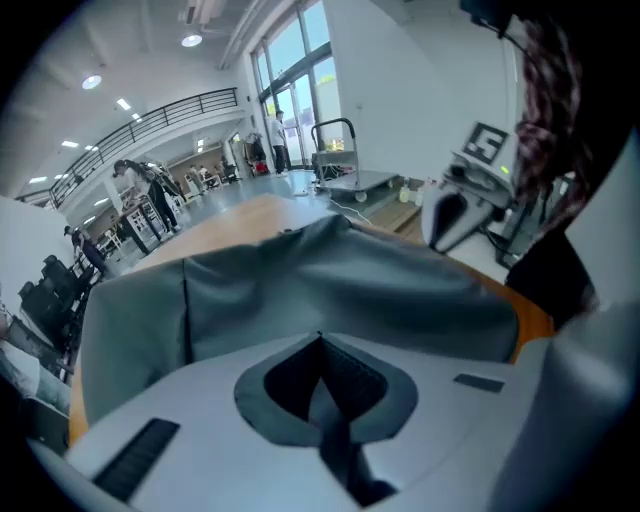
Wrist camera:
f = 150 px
### Depth of the point at (258, 131) from the viewer in cm?
377

### Estimate depth: the point at (384, 127). (Unit: cm)
165

### Determine whether the point at (321, 204) or the point at (385, 221) is closer to the camera.
point at (385, 221)

